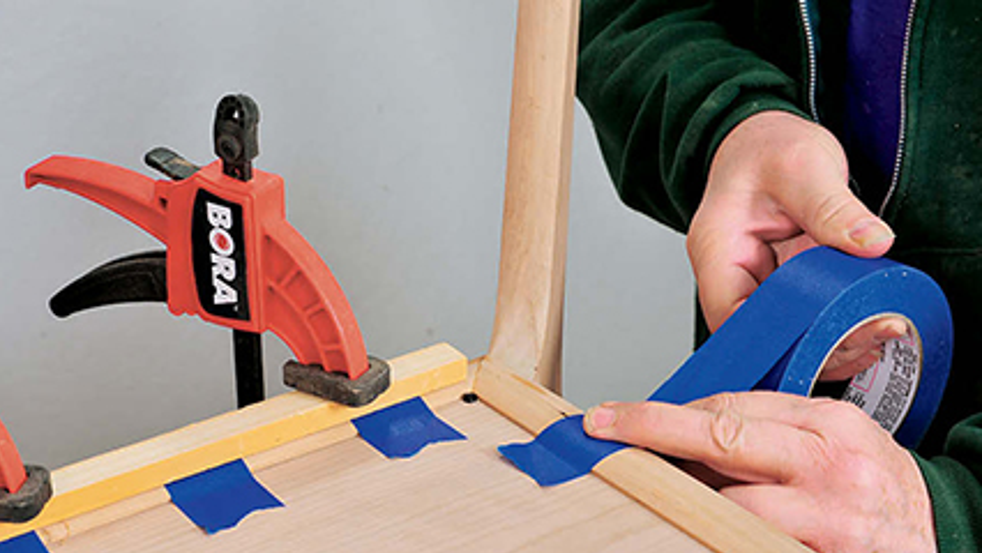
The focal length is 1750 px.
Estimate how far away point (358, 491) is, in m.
0.84
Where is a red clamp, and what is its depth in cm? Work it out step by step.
Pixel: (220, 252)
Edge pixels: (44, 160), (386, 367)
Span in pixels = sqrt((386 - 44)^2 + (367 - 160)^2) = 400 px
Actual span: about 19.8 cm
Depth = focal length * actual span / span in pixels = 1750 * 19.8 / 400 = 86.6 cm
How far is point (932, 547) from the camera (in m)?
0.84
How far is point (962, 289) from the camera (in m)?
0.98
